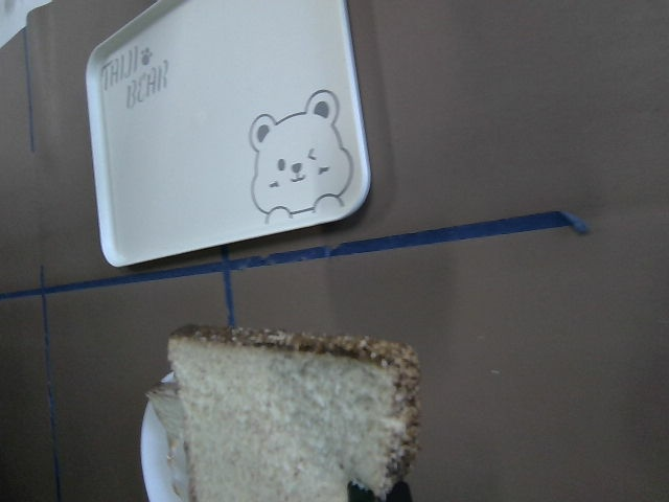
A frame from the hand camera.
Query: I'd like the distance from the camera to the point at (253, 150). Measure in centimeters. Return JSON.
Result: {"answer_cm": 44.7}
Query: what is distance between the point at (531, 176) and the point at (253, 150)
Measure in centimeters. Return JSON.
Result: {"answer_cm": 24.9}
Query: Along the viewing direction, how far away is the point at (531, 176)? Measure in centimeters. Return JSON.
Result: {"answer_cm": 30.5}
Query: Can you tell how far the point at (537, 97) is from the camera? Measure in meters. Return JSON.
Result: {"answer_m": 0.302}
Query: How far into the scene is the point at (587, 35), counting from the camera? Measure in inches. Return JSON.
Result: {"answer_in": 11.3}
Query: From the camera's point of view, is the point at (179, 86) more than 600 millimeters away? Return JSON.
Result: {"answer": false}
